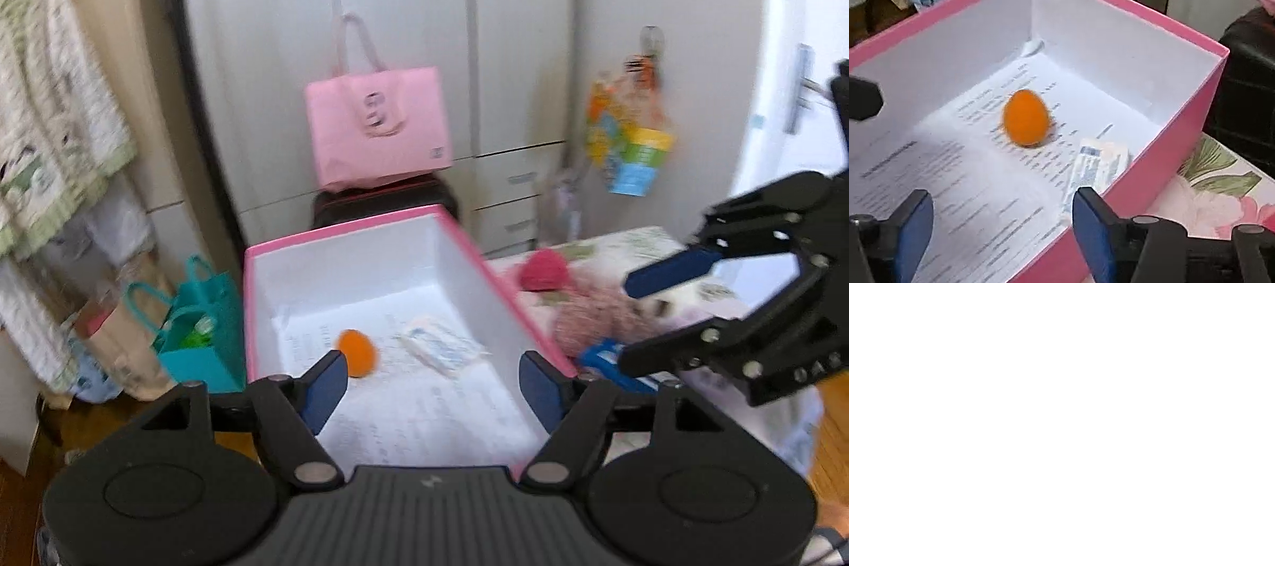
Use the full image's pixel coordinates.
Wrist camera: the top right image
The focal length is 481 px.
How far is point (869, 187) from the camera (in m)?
0.38
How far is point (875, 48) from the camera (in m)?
0.35
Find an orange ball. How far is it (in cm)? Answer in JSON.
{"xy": [1026, 116], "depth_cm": 39.3}
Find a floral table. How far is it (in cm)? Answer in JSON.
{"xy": [1238, 203], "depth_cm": 36.0}
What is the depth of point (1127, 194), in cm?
28.2
